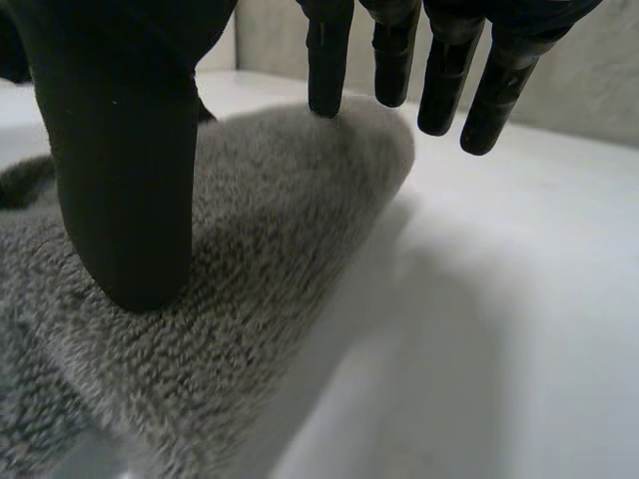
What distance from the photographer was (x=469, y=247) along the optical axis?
0.27 metres

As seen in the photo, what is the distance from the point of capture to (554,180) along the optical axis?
0.38 m

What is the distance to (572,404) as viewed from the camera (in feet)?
0.56

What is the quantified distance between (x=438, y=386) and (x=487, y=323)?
0.06 m

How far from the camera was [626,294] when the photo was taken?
9.34 inches

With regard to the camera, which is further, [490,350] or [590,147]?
[590,147]

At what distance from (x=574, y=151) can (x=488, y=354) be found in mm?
381

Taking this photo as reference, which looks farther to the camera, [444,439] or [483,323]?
[483,323]

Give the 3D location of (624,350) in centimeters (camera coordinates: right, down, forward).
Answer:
(15.7, 5.8, 19.8)

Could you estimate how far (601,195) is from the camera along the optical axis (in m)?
0.35

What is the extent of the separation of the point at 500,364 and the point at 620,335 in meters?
0.08

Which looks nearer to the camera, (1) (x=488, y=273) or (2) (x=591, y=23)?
(1) (x=488, y=273)

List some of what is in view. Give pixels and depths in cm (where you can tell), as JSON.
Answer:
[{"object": "bare table", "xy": [498, 329], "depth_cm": 20.8}, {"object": "towel", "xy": [250, 268]}]

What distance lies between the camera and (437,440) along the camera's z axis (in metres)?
0.15

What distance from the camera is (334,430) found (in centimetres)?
15.8

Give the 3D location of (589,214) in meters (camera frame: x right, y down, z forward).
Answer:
(0.227, -0.018, 0.323)

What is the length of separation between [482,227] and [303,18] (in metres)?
0.60

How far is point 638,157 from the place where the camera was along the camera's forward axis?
1.486 ft
